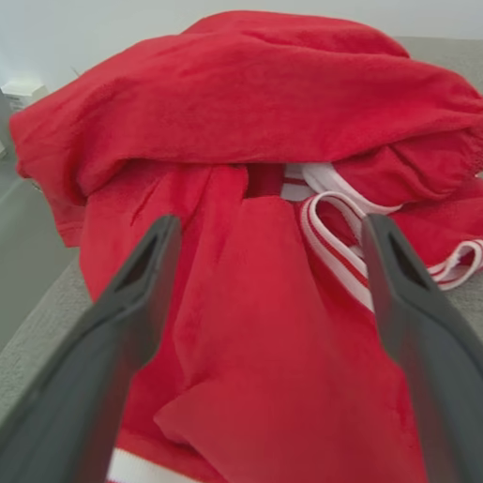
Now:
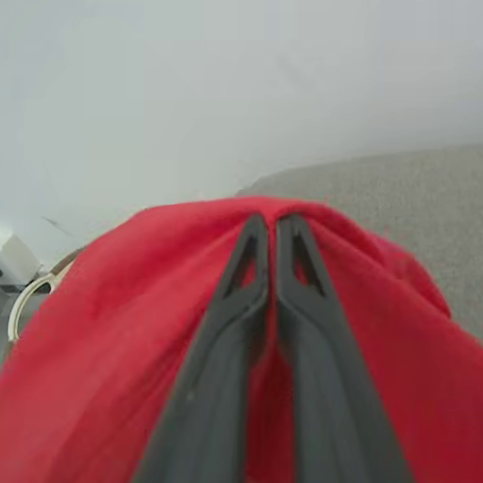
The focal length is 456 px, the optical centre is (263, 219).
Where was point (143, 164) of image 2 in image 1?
hidden
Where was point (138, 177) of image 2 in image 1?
hidden
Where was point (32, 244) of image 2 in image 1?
hidden
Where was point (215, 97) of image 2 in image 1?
out of view
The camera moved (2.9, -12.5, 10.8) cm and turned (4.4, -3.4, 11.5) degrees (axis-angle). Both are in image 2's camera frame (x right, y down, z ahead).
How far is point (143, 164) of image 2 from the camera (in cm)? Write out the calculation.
Match in image 1: hidden, so can't triangulate
Depth ≈ 53.6 cm
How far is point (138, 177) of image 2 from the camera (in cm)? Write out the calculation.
Match in image 1: hidden, so can't triangulate
Depth ≈ 54.9 cm
